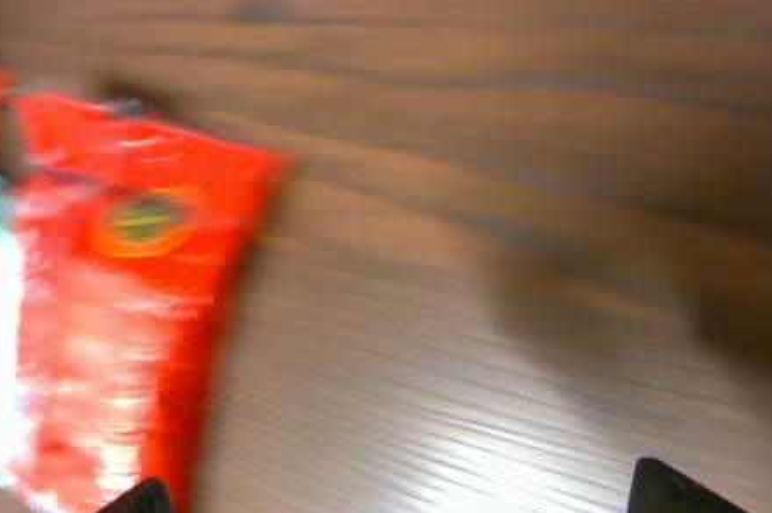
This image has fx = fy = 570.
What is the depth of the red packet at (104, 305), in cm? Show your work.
True size ≈ 13.8 cm
Edges: (50, 506), (155, 121)
Apparent size = sqrt((155 - 50)^2 + (506 - 121)^2) = 399 px
Distance from the camera = focal length * true size / apparent size = 570 * 13.8 / 399 = 19.7 cm
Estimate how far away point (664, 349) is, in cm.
12.8
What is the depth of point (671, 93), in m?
0.127
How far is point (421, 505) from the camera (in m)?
0.159
